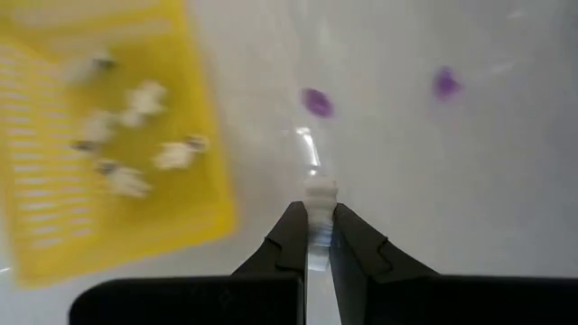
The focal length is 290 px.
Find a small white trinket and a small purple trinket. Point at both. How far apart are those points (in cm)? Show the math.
Small white trinket: pixel (175, 158), depth ≈ 19.2 cm
Small purple trinket: pixel (318, 104), depth ≈ 21.2 cm
Difference in the image plane ≈ 10.4 cm
Depth difference = 21.2 - 19.2 = 2.0 cm
Straight-line distance = sqrt(difference in the image plane^2 + depth difference^2) = sqrt(10.4^2 + 2.0^2) = 10.6 cm
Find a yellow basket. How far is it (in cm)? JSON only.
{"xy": [81, 230], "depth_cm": 18.0}
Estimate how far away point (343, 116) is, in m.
0.214
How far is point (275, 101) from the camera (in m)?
0.211
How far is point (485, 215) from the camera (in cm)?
21.8
